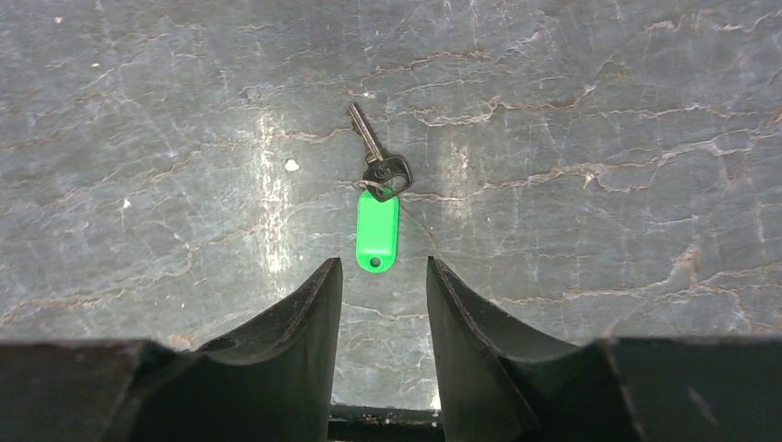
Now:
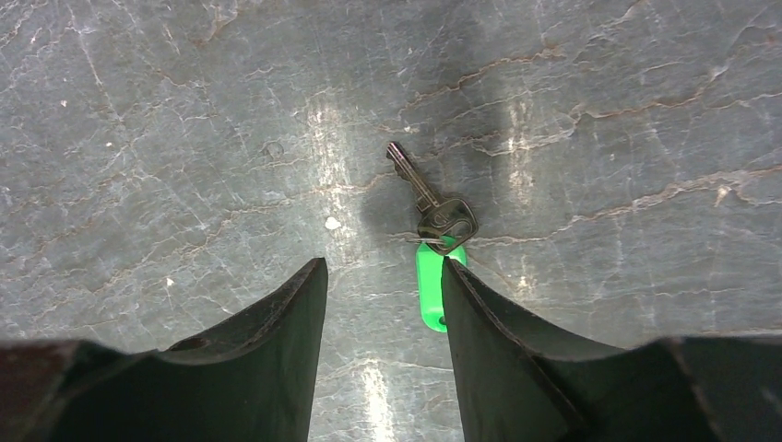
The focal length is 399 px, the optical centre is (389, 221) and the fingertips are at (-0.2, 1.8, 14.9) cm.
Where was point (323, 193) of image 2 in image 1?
[288, 138]
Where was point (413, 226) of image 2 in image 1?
[360, 176]
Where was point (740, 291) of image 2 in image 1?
[597, 258]
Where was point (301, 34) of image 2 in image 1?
[292, 3]
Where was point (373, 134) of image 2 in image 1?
[338, 95]
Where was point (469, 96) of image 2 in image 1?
[417, 76]
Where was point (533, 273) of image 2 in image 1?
[450, 228]
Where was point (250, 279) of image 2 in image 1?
[207, 209]
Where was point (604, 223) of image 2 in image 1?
[506, 192]
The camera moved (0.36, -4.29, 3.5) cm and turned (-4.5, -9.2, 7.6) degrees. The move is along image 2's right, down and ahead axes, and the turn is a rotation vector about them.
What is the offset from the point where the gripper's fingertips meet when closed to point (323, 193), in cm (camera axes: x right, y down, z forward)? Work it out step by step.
In image 1: (288, 138)
Lens distortion: small
Corrected for the turn = (288, 138) rotated by (4.5, 9.2, -7.6) degrees = (341, 118)
Disparity in y = 118 − 193 = -75 px
Pixels from centre = 118 − 221 = -103 px
Depth = (focal length × move down − pixels from centre × move ahead) / disparity = (399 × (-4.29) − (-103) × 3.5) / (-75) = (-1711.71 − (-360.5)) / (-75) = -1351.21 / (-75) = 18.0 cm
Right of the camera = (x − centre x) × depth / focal length = (323 − 389) × 18.0 / 399 = -3.0 cm
Down from the camera = (y − centre y) × depth / focal length = (193 − 221) × 18.0 / 399 = -1.3 cm
From the fingertips = (right, down, depth) − fingertips = (-3.0, -1.3, 18.0) − (-0.2, 1.8, 14.9) = (-2.8, -3.1, 3.1) cm
Between the fingers? no
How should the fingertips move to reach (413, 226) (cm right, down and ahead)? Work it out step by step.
In image 1: (360, 176)
Lens distortion: small
Corrected for the turn = (360, 176) rotated by (4.5, 9.2, -7.6) degrees = (416, 144)
Disparity in y = 144 − 226 = -82 px
Pixels from centre = 144 − 221 = -77 px
Depth = (focal length × move down − pixels from centre × move ahead) / disparity = (399 × (-4.29) − (-77) × 3.5) / (-82) = (-1711.71 − (-269.5)) / (-82) = -1442.21 / (-82) = 17.6 cm
Right of the camera = (x − centre x) × depth / focal length = (413 − 389) × 17.6 / 399 = 1.1 cm
Down from the camera = (y − centre y) × depth / focal length = (226 − 221) × 17.6 / 399 = 0.2 cm
From the fingertips = (right, down, depth) − fingertips = (1.1, 0.2, 17.6) − (-0.2, 1.8, 14.9) = (1.3, -1.6, 2.7) cm
Between the fingers? no
